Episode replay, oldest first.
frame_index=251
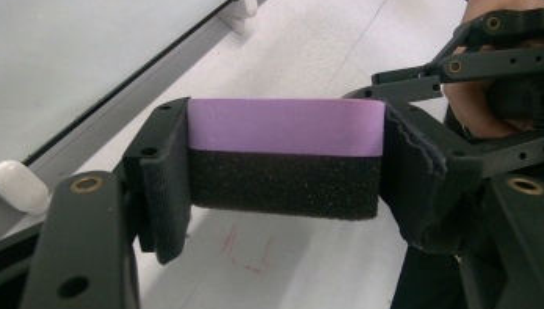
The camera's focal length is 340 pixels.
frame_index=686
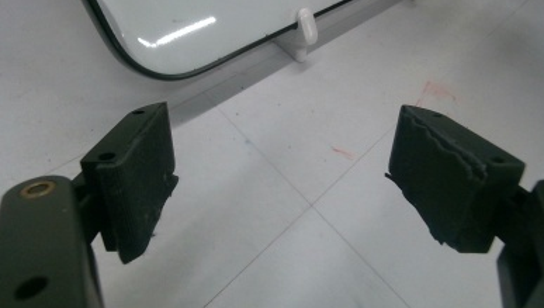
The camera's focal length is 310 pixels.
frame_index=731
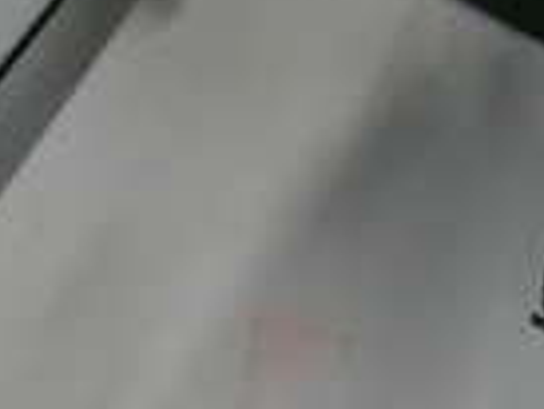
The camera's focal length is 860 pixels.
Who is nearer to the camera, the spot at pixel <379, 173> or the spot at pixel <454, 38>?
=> It looks like the spot at pixel <379, 173> is nearer.
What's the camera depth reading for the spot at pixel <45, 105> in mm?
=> Depth: 239 millimetres.
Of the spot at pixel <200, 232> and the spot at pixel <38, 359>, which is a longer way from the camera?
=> The spot at pixel <200, 232> is the farther one.
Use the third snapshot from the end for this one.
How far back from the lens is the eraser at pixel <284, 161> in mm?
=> 96 millimetres or so.
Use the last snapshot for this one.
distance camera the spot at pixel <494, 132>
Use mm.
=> Somewhere near 267 millimetres.
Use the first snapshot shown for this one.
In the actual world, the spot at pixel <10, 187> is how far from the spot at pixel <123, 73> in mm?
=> ~67 millimetres
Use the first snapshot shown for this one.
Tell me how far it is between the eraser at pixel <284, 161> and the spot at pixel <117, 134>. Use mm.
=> Around 117 millimetres, point to point.
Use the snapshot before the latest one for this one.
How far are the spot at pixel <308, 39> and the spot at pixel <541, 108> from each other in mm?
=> Roughly 217 millimetres.
